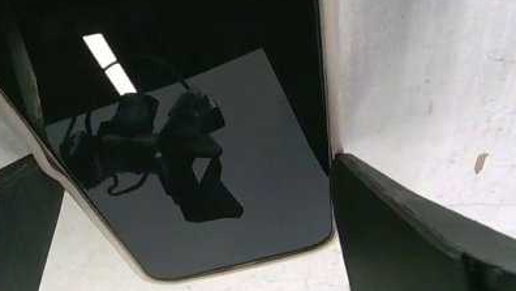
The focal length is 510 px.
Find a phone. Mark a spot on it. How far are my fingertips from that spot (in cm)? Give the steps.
Where the fingertips would meet: at (193, 160), depth ≈ 14.9 cm
Phone: at (142, 3), depth ≈ 10.2 cm
Forward = object depth - fingertip depth = 10.2 - 14.9 = -4.7 cm
Right of the fingertips ≈ -0.9 cm
Down from the fingertips ≈ -3.7 cm
Straight-line distance = sqrt(forward^2 + right^2 + down^2) = sqrt((-4.7)^2 + (-0.9)^2 + (-3.7)^2) = 6.0 cm
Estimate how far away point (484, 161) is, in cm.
17.6
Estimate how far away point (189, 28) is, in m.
0.108
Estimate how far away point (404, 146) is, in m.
0.165
